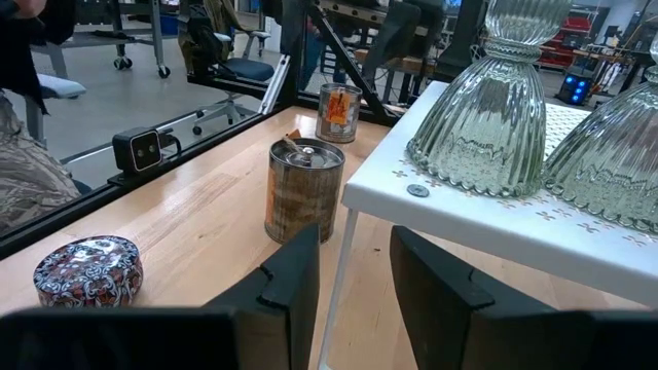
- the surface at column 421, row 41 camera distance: 0.334 m
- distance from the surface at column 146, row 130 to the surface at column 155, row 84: 3.690 m
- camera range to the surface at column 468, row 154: 0.158 m
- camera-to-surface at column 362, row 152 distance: 0.584 m
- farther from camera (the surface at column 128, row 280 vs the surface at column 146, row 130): the surface at column 146, row 130
